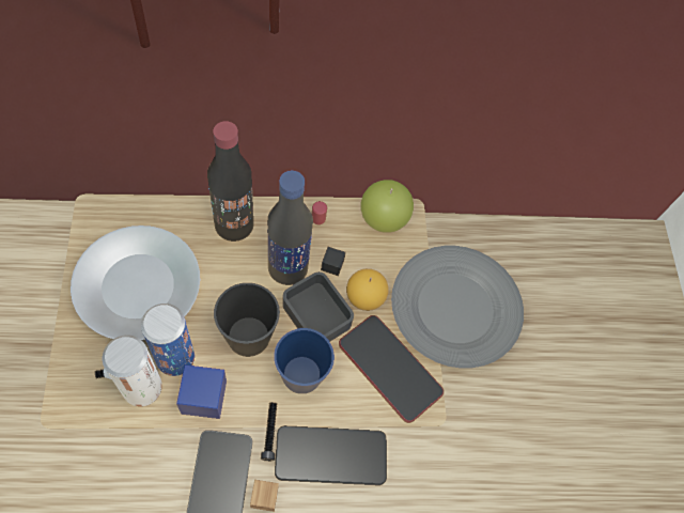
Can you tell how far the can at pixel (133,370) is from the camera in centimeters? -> Approx. 81.9 cm.
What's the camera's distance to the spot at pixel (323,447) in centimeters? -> Approx. 92.3 cm.
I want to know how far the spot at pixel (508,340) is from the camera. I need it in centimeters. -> Approx. 100.9 cm.
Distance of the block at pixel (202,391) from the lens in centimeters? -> Approx. 89.7 cm.
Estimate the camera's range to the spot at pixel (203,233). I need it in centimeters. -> Approx. 106.1 cm.
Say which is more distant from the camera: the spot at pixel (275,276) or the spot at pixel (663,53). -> The spot at pixel (663,53).
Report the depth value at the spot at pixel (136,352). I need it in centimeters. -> Approx. 82.9 cm.
